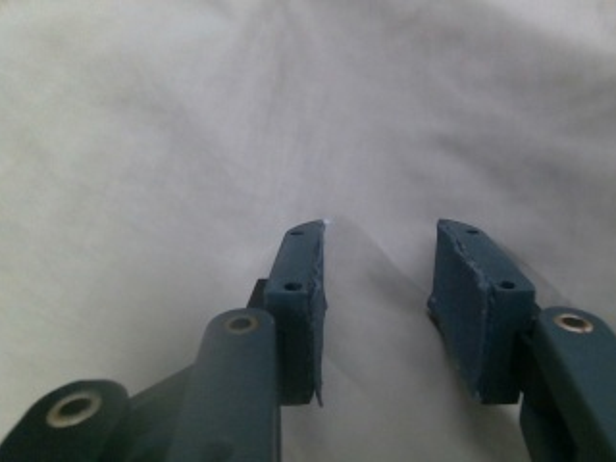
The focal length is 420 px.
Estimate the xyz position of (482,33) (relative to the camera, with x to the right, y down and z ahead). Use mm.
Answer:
(68, -77, 158)

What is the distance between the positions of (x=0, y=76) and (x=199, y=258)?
140 mm

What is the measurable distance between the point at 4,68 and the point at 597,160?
0.254m

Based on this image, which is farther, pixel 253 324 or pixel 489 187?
pixel 489 187

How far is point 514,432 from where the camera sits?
0.091 meters

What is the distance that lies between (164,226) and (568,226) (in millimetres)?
141

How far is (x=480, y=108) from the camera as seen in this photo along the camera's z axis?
0.496 ft

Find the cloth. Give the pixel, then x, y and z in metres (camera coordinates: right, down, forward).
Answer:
(131, 193), at (-0.066, -0.014, 0.163)

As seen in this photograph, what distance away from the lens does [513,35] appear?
0.504 feet

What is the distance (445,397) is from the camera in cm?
10.1

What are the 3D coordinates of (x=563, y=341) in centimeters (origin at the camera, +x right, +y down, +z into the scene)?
(3.8, 1.7, 6.0)

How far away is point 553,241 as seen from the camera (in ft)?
0.437

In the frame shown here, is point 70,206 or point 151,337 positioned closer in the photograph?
point 151,337

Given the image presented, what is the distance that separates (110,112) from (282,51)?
0.249 feet

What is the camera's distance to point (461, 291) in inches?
3.36

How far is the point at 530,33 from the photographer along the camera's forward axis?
15.2cm

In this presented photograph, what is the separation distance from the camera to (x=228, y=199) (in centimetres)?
16.1

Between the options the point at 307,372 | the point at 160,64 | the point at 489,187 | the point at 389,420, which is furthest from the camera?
the point at 160,64
